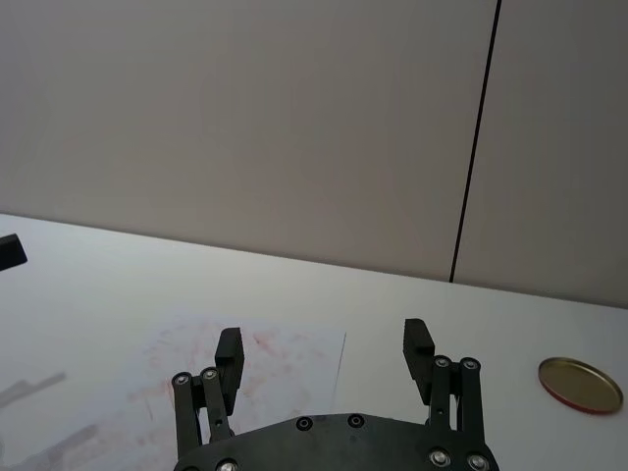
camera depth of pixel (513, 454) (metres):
0.298
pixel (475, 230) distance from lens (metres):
0.533
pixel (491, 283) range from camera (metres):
0.551
